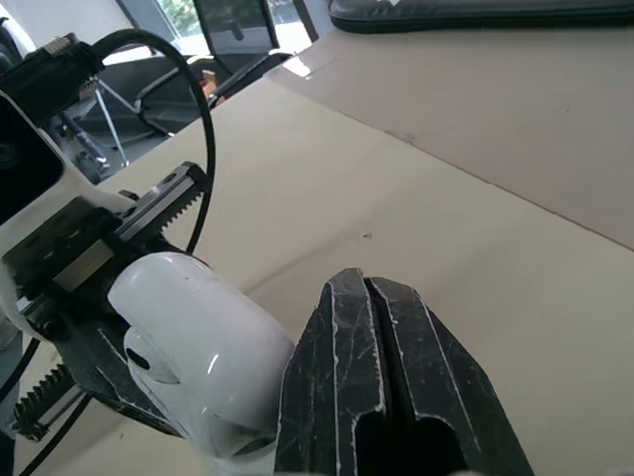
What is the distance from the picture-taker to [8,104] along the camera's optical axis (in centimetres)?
13.6

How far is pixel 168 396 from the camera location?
11.3 centimetres

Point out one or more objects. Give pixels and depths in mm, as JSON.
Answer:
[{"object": "case", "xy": [198, 347], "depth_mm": 101}]

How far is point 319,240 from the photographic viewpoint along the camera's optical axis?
1.144 feet

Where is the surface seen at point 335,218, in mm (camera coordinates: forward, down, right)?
(358, -16, 15)

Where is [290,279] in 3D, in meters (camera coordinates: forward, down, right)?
(0.332, 0.030, -0.020)

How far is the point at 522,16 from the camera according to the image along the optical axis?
0.42m

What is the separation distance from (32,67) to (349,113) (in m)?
0.36

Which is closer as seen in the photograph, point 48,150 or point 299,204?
point 48,150

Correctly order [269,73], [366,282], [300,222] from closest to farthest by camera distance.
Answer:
[366,282] → [300,222] → [269,73]

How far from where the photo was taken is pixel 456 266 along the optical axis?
27.4 centimetres

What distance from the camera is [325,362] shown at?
65 mm

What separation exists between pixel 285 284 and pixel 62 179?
0.642ft

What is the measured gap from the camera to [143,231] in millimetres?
156

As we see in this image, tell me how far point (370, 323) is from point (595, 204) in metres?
0.25

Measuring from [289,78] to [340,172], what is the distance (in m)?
0.28

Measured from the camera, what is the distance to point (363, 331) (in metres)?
0.07

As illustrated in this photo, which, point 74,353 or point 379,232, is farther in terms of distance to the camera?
point 379,232
